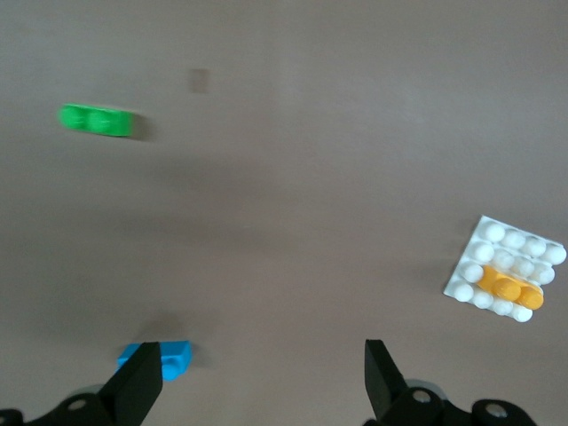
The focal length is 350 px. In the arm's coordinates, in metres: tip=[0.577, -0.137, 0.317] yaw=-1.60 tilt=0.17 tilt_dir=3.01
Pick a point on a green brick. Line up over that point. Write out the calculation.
Green brick: at (91, 119)
Going straight down, the gripper lands at: (282, 203)
Gap right in the picture ≈ -0.221 m
Gap up in the picture ≈ 0.118 m
Picture right, in the arm's axes = (cos(yaw), sin(yaw)) = (cos(-1.60), sin(-1.60)) = (-0.029, -1.000)
Picture up, in the arm's axes = (-sin(yaw), cos(yaw)) = (1.000, -0.029)
Move = gap right · picture right + gap up · picture up = -0.221 · (-0.029, -1.000) + 0.118 · (1.000, -0.029) = (0.124, 0.218) m
New position = tip + move = (0.577, -0.137) + (0.124, 0.218) = (0.701, 0.081) m
Distance to move = √(0.124² + 0.218²) = 0.251 m
Lined up before the move (within 0.02 m)? 0.251 ≥ 0.02, so no
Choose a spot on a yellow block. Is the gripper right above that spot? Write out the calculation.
Yellow block: at (511, 288)
Going straight down, the gripper lands at: (282, 203)
Gap right in the picture ≈ 0.302 m
Gap up in the picture ≈ -0.111 m
Picture right, in the arm's axes = (cos(yaw), sin(yaw)) = (cos(-1.60), sin(-1.60)) = (-0.029, -1.000)
Picture up, in the arm's axes = (-sin(yaw), cos(yaw)) = (1.000, -0.029)
Move = gap right · picture right + gap up · picture up = 0.302 · (-0.029, -1.000) + (-0.111) · (1.000, -0.029) = (-0.120, -0.299) m
New position = tip + move = (0.577, -0.137) + (-0.120, -0.299) = (0.457, -0.436) m
Distance to move = √((-0.120)² + (-0.299)²) = 0.322 m
Lined up (within 0.02 m)? 0.322 ≥ 0.02, so no
